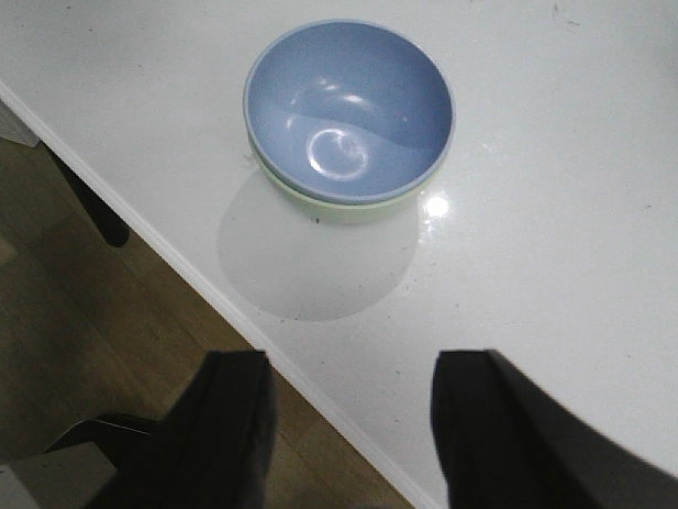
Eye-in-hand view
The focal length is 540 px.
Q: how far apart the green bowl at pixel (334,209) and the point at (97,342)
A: ~967 millimetres
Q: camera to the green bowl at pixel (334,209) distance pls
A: Approximately 341 millimetres.
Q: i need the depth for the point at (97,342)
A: Roughly 1140 millimetres from the viewpoint.
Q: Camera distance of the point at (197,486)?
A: Somewhere near 75 millimetres.
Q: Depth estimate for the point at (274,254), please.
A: Estimated at 375 millimetres.
